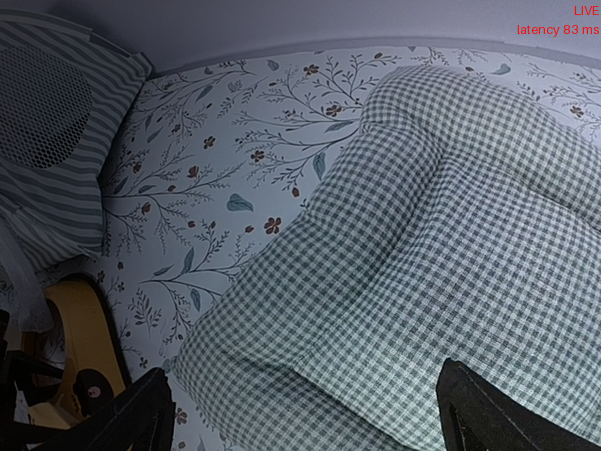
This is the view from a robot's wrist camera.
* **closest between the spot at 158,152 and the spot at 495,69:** The spot at 495,69.
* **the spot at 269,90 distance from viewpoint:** 35.2 cm.
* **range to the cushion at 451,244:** 17.2 cm.
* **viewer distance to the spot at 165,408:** 8.8 cm.
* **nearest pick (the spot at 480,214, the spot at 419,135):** The spot at 480,214.
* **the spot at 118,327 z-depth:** 30.2 cm.
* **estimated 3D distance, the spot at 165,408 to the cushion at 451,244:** 16.4 cm.
